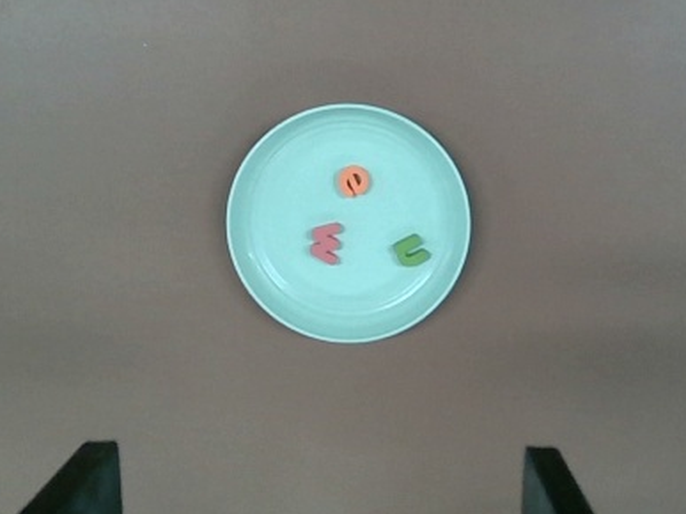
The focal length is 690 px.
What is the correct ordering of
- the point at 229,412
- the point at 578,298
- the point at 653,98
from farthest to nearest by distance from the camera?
the point at 229,412 → the point at 578,298 → the point at 653,98

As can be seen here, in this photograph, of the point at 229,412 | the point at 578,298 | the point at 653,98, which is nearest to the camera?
the point at 653,98

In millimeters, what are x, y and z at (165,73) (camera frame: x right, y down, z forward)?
(-146, -152, 562)

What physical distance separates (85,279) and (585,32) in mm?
470

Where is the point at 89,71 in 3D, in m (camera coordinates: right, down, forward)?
(-0.209, -0.154, 0.566)

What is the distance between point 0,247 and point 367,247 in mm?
319

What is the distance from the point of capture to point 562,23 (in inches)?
20.98

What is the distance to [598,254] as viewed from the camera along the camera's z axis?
57.5 cm

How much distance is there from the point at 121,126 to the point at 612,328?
453 millimetres

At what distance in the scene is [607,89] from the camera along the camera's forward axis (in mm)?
543

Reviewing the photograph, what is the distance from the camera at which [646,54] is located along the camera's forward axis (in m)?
0.534

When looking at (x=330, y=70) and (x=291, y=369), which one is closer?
(x=330, y=70)

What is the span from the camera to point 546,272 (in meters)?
0.582

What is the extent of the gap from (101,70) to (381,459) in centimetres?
41.6

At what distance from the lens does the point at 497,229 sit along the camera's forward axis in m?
0.576

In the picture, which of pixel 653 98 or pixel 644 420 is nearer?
pixel 653 98

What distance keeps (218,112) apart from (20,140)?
0.563ft

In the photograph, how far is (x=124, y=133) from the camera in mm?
576

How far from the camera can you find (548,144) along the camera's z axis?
556 millimetres

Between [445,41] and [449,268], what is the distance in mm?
186

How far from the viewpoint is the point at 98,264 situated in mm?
605

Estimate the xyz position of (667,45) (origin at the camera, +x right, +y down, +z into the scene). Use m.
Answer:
(0.262, -0.171, 0.532)

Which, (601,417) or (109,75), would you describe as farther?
(601,417)
